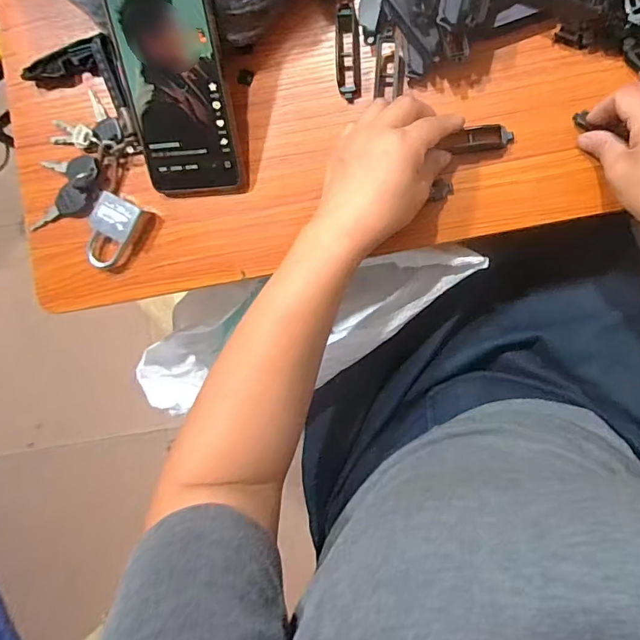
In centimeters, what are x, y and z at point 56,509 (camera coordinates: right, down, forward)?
(-58.8, 41.5, 131.3)

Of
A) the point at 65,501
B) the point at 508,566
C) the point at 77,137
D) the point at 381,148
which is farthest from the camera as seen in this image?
the point at 65,501

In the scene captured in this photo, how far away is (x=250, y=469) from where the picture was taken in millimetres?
324

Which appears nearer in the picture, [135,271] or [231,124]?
[231,124]

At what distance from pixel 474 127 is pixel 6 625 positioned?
4.801ft

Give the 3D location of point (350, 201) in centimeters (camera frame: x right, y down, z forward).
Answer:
(2.2, -8.2, 30.7)

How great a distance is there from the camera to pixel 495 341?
0.43 m

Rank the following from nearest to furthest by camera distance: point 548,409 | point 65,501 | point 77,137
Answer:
point 548,409, point 77,137, point 65,501

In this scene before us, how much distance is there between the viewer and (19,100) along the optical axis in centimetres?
43.6

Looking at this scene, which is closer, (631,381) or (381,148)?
(381,148)

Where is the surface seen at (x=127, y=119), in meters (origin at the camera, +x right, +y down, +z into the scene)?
(-0.158, -0.172, 0.403)

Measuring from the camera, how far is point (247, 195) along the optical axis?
398 millimetres

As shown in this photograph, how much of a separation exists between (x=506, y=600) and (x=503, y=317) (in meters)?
0.28

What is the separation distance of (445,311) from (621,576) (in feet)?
0.88

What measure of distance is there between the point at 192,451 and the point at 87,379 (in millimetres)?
1055

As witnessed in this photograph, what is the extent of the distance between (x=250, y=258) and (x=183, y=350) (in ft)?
0.65

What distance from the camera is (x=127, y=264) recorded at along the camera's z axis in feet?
1.42

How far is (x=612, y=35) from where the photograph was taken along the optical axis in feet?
0.98

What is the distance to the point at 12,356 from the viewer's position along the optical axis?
1244 mm

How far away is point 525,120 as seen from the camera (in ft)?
1.10

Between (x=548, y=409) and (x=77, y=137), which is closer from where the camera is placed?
(x=548, y=409)

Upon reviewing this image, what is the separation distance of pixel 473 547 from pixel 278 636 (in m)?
0.11

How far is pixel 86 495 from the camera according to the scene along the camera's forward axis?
52.27 inches
